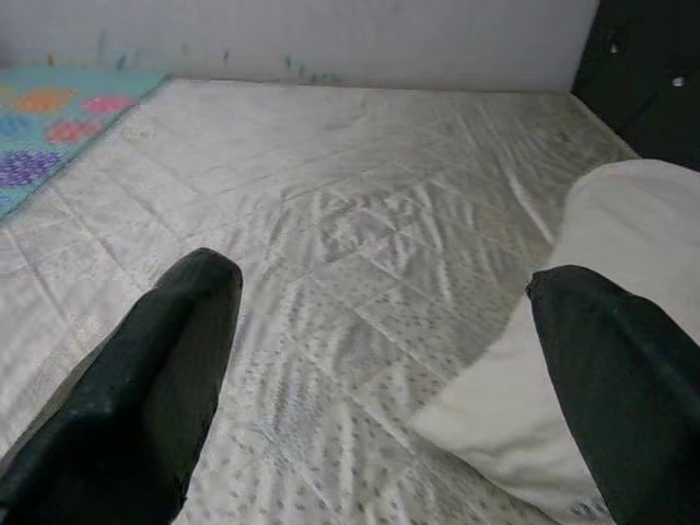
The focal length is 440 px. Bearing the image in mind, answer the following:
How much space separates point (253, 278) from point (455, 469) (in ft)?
1.238

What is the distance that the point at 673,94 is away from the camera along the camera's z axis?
0.928m

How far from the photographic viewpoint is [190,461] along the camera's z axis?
0.248ft

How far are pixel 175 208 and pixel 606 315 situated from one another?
0.818m

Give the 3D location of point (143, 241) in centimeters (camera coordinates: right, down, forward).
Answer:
(-34.0, -2.9, 72.7)

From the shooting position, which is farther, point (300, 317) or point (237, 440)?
point (300, 317)

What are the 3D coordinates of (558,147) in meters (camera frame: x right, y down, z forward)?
(0.484, -0.262, 1.045)

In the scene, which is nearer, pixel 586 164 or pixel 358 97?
pixel 586 164

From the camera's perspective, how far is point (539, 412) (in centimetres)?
39.4

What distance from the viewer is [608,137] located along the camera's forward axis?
42.74 inches

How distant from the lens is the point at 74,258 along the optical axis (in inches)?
27.26

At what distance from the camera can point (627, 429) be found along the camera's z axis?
0.233 ft

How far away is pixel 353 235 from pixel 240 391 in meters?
0.337

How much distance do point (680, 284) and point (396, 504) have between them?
355 mm

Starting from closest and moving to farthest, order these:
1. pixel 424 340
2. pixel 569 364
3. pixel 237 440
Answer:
pixel 569 364, pixel 237 440, pixel 424 340

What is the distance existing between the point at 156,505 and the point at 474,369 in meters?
0.430

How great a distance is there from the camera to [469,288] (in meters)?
0.666

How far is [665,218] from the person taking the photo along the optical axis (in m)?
0.550

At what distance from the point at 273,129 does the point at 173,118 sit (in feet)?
0.869

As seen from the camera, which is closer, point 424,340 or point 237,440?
point 237,440

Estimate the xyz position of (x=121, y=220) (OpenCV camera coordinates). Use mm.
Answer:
(-400, -67, 773)

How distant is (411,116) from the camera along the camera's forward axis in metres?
1.166

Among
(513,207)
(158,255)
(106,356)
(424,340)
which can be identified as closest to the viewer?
(106,356)
